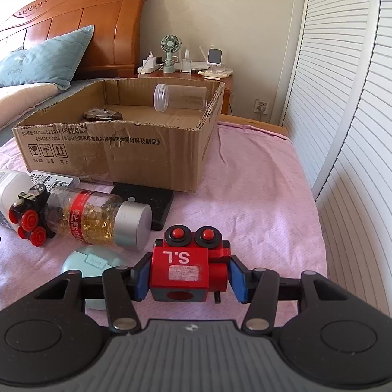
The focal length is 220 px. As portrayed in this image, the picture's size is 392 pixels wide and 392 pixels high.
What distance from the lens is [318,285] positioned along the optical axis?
0.077 meters

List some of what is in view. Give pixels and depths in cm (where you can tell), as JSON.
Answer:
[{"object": "capsule bottle", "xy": [100, 220], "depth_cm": 16.4}, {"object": "clear jar", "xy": [180, 97]}, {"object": "open cardboard box", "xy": [115, 151], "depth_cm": 21.5}, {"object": "black-and-red toy train", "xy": [29, 216], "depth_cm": 15.1}, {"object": "fan", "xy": [171, 51], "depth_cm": 95.4}, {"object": "black flat box", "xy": [145, 202]}]

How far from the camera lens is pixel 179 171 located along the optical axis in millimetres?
220

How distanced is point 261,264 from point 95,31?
1.324 meters

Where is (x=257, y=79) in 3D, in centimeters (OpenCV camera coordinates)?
(35.6, -67.9, 114.3)

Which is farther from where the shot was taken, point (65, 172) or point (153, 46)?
point (153, 46)

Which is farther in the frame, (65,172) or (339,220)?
(339,220)

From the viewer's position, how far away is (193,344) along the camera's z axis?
0.045 m

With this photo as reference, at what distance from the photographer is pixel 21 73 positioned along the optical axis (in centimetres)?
77.4

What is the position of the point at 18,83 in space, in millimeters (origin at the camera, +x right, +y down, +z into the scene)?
(-918, -608, 784)

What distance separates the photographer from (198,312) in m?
0.149

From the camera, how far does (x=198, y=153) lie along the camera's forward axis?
20.9 cm

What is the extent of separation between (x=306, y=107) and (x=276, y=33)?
0.519 meters

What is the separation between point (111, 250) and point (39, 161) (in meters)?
0.183

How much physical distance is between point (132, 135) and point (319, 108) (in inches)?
30.46

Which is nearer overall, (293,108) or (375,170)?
(375,170)

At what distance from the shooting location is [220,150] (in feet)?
1.061

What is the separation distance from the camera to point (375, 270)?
28.3 centimetres
